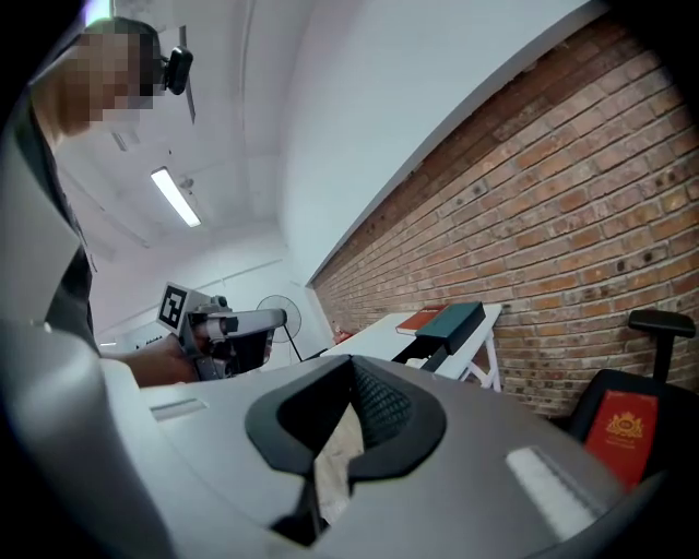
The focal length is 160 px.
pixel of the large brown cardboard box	Not in the image
nearer the camera, the surface at (x=356, y=203) or the surface at (x=253, y=320)	The surface at (x=253, y=320)
farther-by the surface at (x=232, y=150) vs the surface at (x=367, y=141)	831 mm
